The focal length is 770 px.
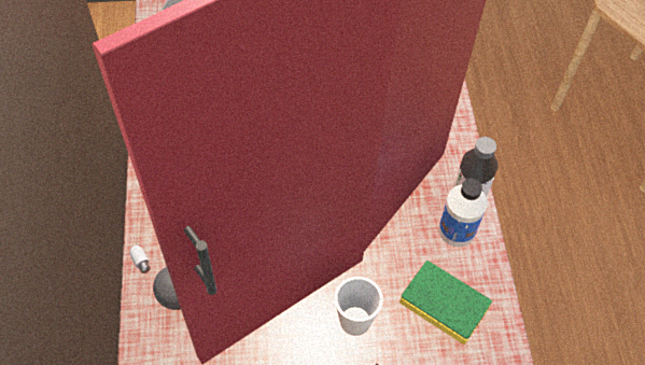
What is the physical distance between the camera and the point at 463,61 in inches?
42.35

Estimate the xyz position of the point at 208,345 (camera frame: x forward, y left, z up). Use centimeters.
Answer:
(104.4, 15.6, -22.2)

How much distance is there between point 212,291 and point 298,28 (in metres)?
0.327

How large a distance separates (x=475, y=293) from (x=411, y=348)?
4.89 inches

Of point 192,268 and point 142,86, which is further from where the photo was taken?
point 192,268

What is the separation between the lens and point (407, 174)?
1157 millimetres

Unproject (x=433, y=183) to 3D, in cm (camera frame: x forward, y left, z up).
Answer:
(126.2, -18.2, -0.2)

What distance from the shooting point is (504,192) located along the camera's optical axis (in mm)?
2316

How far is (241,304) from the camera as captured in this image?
101.3 cm

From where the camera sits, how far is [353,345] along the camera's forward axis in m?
1.107

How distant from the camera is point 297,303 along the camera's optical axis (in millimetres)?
1138

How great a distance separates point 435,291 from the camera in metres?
1.126

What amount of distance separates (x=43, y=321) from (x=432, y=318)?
69.7 centimetres

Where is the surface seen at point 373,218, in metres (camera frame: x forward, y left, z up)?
(1.122, -0.074, -0.052)

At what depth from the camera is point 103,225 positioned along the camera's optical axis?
1.889m

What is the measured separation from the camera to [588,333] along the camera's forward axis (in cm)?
207.4

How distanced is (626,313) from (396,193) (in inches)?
48.86

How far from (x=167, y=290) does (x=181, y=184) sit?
397 mm

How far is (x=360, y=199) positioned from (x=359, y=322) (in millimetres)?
175
